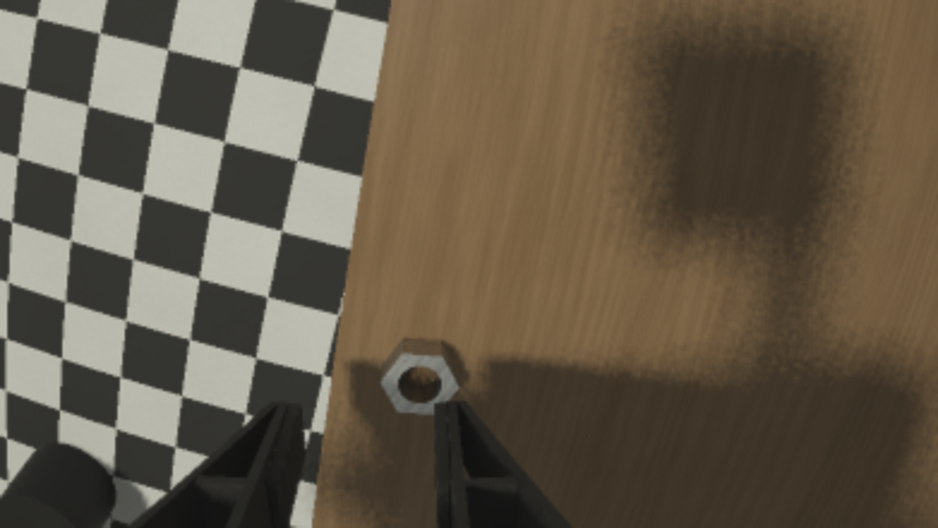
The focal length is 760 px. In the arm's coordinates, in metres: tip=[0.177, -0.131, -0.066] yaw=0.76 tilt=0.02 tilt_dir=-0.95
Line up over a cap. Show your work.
Cap: at (53, 510)
Where the gripper would land: (377, 355)
Offset right in the image ≈ -0.067 m
Offset up in the image ≈ -0.029 m
Image right, in the arm's axes = (cos(yaw), sin(yaw)) = (cos(0.76), sin(0.76)) = (0.725, 0.689)
Image up, in the arm's axes = (-sin(yaw), cos(yaw)) = (-0.689, 0.725)
Move = offset right · image right + offset up · image up = -0.067 · (0.725, 0.689) + (-0.029) · (-0.689, 0.725) = (-0.029, -0.067) m
Target = tip + move = (0.177, -0.131) + (-0.029, -0.067) = (0.148, -0.198) m
Distance to move = √((-0.029)² + (-0.067)²) = 0.073 m
Lined up before the move (within 0.02 m)? 0.073 ≥ 0.02, so no
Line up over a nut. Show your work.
Nut: at (413, 392)
Where the gripper would land: (377, 355)
Offset right in the image ≈ 0.007 m
Offset up in the image ≈ -0.007 m
Image right, in the arm's axes = (cos(yaw), sin(yaw)) = (cos(0.76), sin(0.76)) = (0.725, 0.689)
Image up, in the arm's axes = (-sin(yaw), cos(yaw)) = (-0.689, 0.725)
Move = offset right · image right + offset up · image up = 0.007 · (0.725, 0.689) + (-0.007) · (-0.689, 0.725) = (0.010, 0.000) m
Target = tip + move = (0.177, -0.131) + (0.010, 0.000) = (0.187, -0.131) m
Distance to move = √(0.010² + 0.000²) = 0.010 m
Lined up before the move (within 0.02 m)? 0.010 < 0.02, so yes
